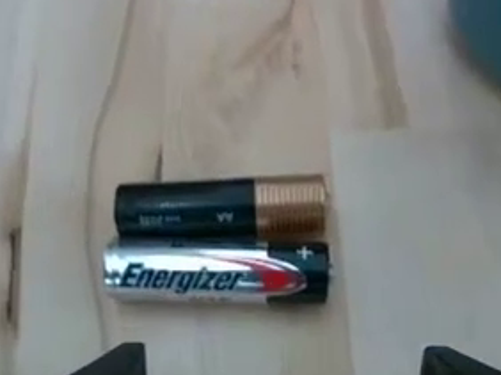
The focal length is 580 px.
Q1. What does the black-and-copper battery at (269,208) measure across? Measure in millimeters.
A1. approx. 13 millimeters

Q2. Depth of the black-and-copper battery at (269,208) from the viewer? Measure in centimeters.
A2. approx. 12.9 centimeters

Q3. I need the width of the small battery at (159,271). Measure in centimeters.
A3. approx. 1.3 centimeters

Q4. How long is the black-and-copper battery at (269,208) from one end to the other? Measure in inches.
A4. approx. 1.9 inches

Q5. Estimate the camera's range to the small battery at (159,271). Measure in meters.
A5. approx. 0.126 meters

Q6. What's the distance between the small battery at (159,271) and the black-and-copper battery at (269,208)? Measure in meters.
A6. approx. 0.028 meters

